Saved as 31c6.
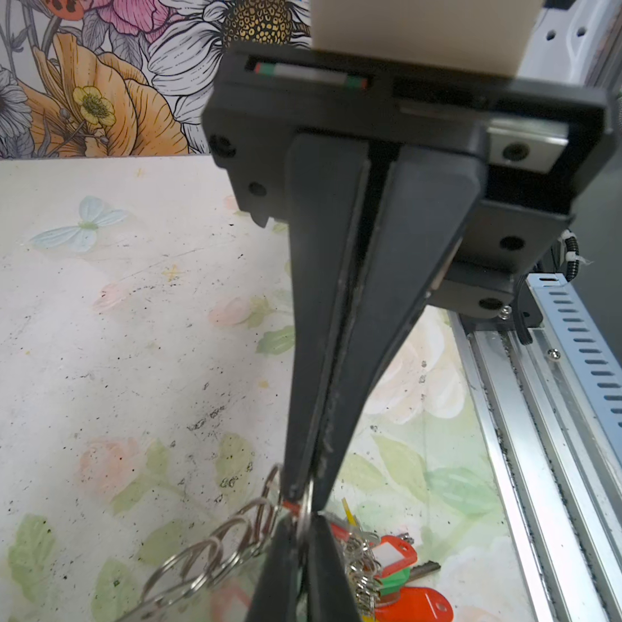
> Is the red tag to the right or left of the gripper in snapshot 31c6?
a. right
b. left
a. right
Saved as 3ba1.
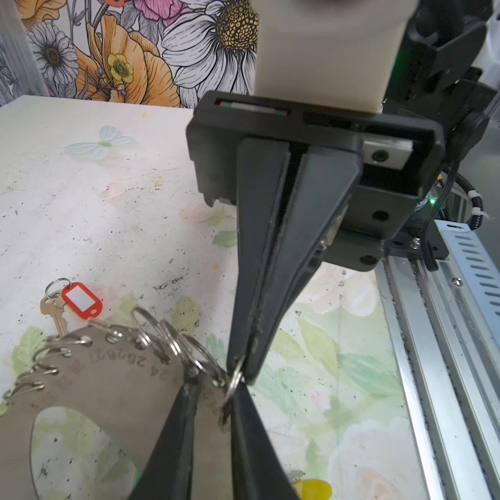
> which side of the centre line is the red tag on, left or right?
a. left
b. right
a. left
